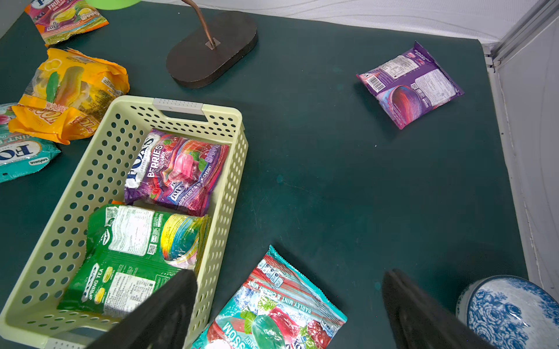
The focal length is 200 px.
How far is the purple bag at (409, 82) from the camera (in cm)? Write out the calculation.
Physical size ≈ 13.0 cm
Edges: (395, 58), (427, 112)
Size in pixels = √((427 - 395)² + (112 - 58)²) = 63 px
Depth = focal length · physical size / size in pixels = 200 · 13.0 / 63 = 41.3 cm
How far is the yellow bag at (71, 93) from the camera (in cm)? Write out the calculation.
Physical size ≈ 17.2 cm
Edges: (56, 141), (85, 55)
Size in pixels = √((85 - 56)² + (141 - 55)²) = 91 px
Depth = focal length · physical size / size in pixels = 200 · 17.2 / 91 = 37.8 cm
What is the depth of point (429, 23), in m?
0.441
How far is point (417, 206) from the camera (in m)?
0.326
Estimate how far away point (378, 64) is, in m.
0.433
